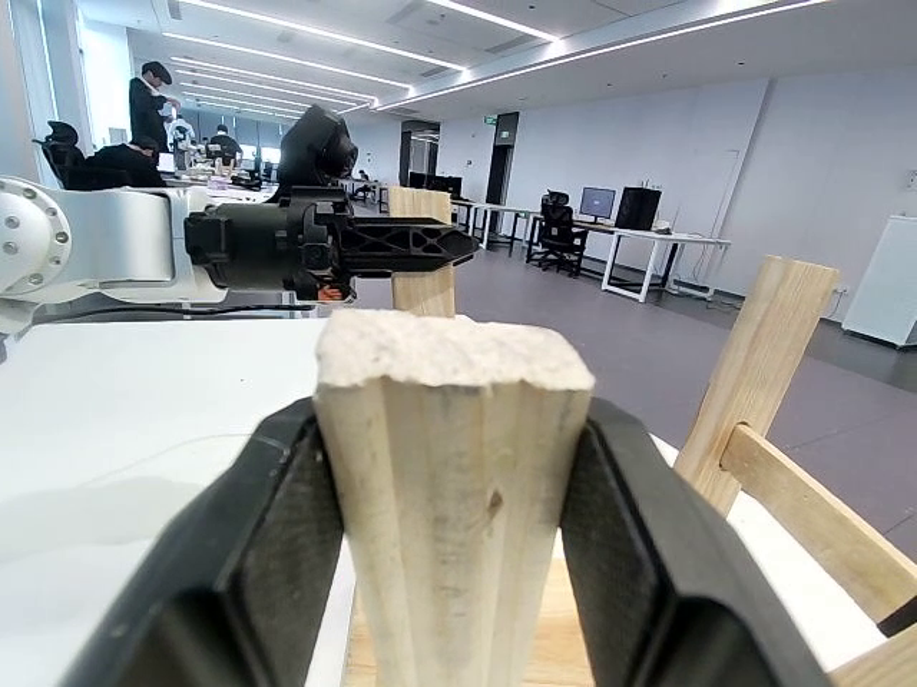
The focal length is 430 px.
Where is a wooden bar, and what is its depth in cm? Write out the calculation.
Pixel: (784, 307)
Opposite edges: (718, 364), (784, 394)
Size in pixels = √((784 − 718)² + (394 − 364)²) = 72 px
Actual size ≈ 3.5 cm
Distance from the camera = focal length × actual size ÷ size in pixels = 430 × 3.5 ÷ 72 = 20.9 cm
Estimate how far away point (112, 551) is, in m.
0.28
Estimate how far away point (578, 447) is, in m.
0.07
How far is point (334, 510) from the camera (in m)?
0.08
